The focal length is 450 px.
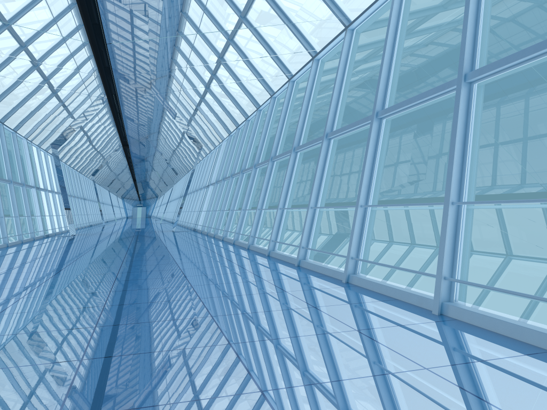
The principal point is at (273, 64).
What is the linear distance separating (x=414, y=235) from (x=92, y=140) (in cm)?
2784

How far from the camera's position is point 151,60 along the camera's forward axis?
8598 millimetres

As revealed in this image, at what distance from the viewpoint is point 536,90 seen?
4926 cm

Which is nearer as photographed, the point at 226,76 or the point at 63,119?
the point at 226,76

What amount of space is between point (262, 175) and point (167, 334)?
22.4 m

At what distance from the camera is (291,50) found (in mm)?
10144

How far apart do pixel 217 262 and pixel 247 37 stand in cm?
431

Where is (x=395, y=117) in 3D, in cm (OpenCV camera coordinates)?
(1068, 466, 3973)

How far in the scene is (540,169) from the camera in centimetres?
4629

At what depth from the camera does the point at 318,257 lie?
26.8 m

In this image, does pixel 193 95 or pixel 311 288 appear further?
pixel 193 95

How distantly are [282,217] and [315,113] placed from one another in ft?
75.1

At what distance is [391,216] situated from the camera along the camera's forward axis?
34665 mm

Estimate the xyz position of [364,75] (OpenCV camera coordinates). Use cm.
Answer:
(806, 96, 4003)

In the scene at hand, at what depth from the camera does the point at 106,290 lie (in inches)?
227

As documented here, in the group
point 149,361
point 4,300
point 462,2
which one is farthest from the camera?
point 462,2

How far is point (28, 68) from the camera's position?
30.8 feet

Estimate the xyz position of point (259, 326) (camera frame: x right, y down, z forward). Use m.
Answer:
(-0.11, 2.19, 3.78)

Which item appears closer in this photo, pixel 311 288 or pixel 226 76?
pixel 311 288

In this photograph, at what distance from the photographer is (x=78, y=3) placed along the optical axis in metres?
5.98

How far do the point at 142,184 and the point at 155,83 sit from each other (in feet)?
129

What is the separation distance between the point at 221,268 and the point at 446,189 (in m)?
4.65

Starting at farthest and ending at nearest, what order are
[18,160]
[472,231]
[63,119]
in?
[472,231], [18,160], [63,119]
